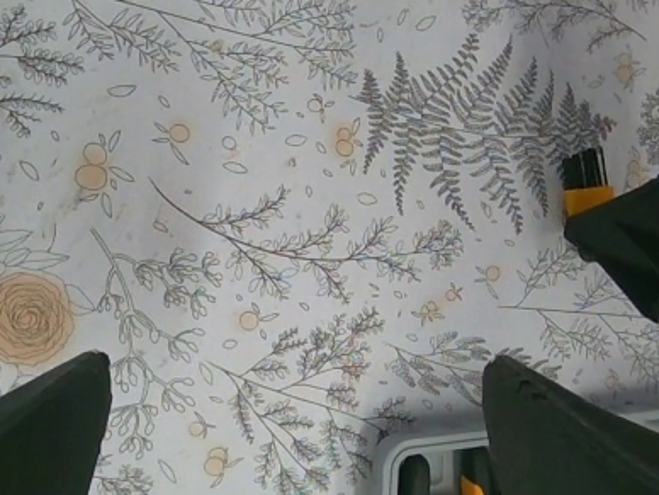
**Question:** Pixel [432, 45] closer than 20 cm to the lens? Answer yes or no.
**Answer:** no

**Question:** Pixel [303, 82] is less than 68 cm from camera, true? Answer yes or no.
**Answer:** yes

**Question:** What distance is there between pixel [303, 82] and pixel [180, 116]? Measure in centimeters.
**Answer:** 6.0 cm

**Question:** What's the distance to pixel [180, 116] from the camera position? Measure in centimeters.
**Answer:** 29.0 cm

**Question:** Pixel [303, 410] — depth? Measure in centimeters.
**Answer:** 31.6 cm

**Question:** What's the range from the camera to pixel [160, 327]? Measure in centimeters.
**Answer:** 29.0 cm

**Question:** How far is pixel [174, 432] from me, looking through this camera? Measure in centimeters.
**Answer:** 29.3 cm

